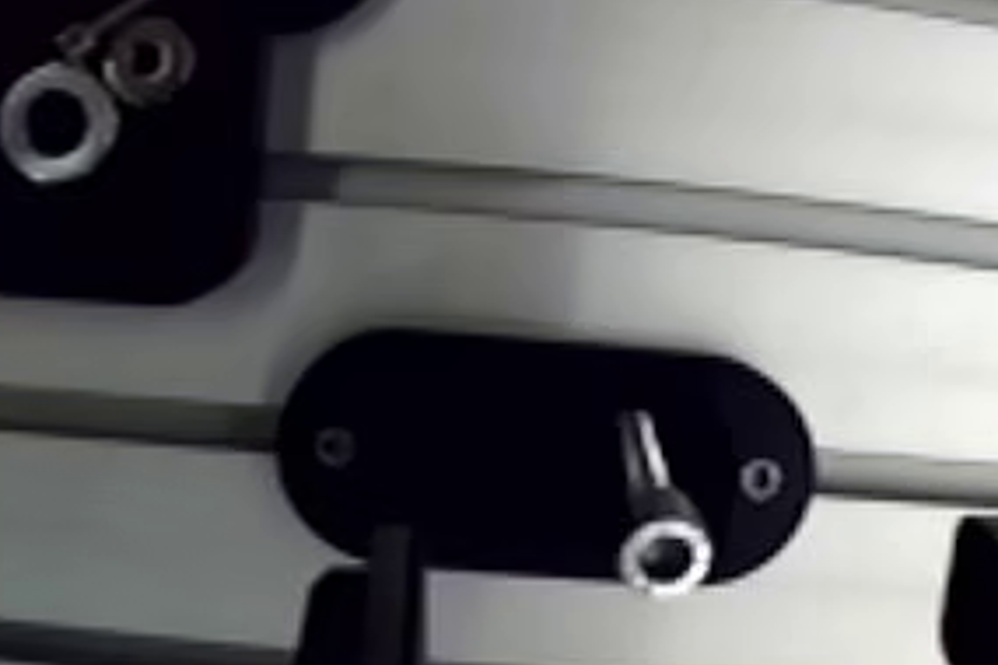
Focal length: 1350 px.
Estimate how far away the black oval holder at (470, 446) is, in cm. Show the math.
Actual size: about 10.5 cm
Edges: (274, 436), (815, 478)
Size in the image = sqrt((815 - 274)^2 + (478 - 436)^2) = 543 px
Distance = focal length * actual size / size in the image = 1350 * 10.5 / 543 = 26.1 cm
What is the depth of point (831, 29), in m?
0.252
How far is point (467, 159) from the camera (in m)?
0.257
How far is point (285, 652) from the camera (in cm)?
27.9
